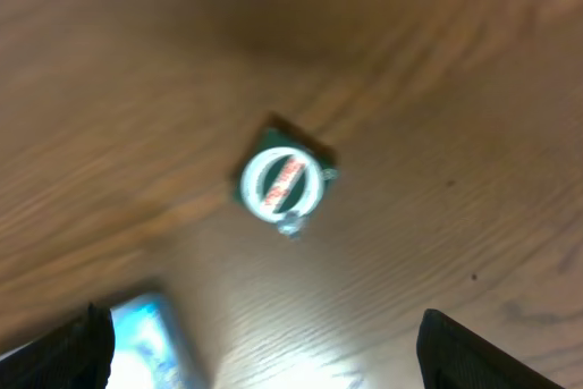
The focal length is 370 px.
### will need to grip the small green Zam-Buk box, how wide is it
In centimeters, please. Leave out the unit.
6.3

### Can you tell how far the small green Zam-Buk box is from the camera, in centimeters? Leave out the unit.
27.6

